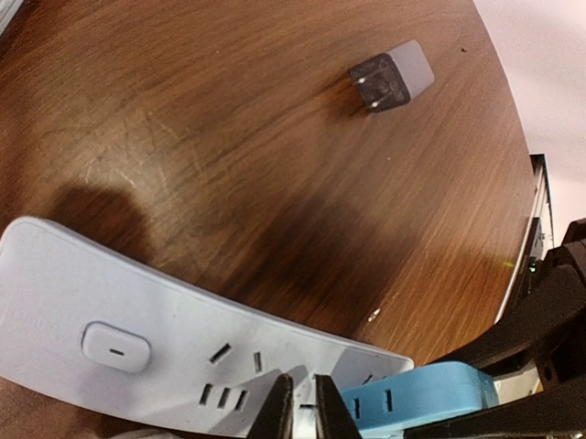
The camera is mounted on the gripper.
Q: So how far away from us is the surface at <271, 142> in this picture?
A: About 121 mm
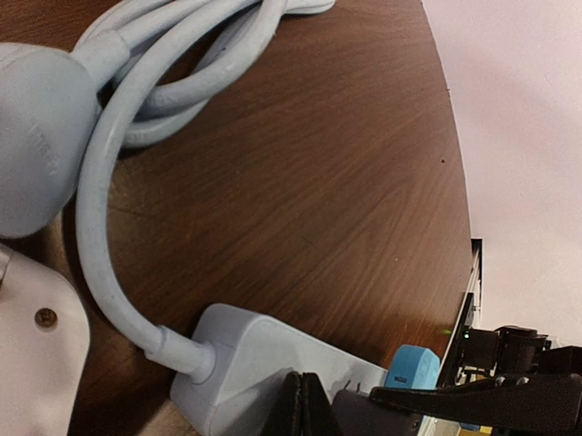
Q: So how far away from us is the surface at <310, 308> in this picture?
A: About 144 mm
